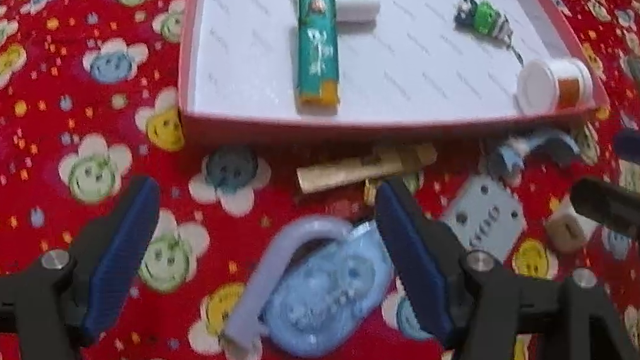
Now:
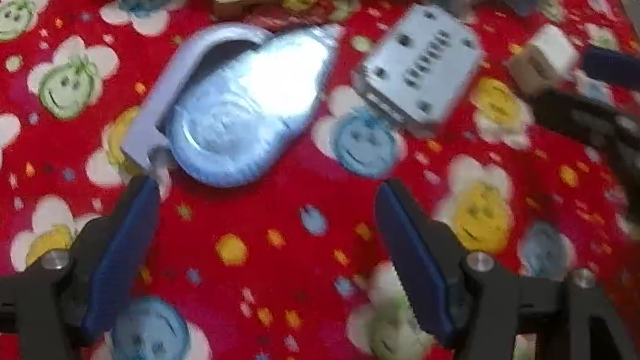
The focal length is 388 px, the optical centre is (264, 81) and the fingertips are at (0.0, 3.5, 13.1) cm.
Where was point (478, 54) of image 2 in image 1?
[521, 225]
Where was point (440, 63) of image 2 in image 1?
[490, 239]
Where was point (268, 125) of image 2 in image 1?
[347, 308]
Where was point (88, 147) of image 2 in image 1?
[188, 319]
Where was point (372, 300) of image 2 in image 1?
out of view
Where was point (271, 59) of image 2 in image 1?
[351, 251]
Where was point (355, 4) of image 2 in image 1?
[421, 179]
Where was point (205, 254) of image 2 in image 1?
out of view
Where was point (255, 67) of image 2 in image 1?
[338, 260]
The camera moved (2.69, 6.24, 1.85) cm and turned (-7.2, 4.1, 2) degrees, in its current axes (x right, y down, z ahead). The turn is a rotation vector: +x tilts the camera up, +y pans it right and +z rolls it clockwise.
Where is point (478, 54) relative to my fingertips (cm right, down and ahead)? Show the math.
Match in image 1: (521, 225)
Lens distortion: too large to triangulate
Estimated depth ~ 16.2 cm
Right of the camera ~ 10.0 cm
Down from the camera ~ -1.3 cm
Offset = (right, down, depth) - fingertips = (10.0, -1.3, 16.2) - (0.0, 3.5, 13.1) = (10.0, -4.8, 3.1) cm
Would the fingertips close on that exact spot? no
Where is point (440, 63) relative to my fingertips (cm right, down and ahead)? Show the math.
Match in image 1: (490, 239)
Lens distortion: too large to triangulate
Estimated depth ~ 15.8 cm
Right of the camera ~ 7.7 cm
Down from the camera ~ -0.8 cm
Offset = (right, down, depth) - fingertips = (7.7, -0.8, 15.8) - (0.0, 3.5, 13.1) = (7.7, -4.3, 2.7) cm
Would the fingertips close on that exact spot? no
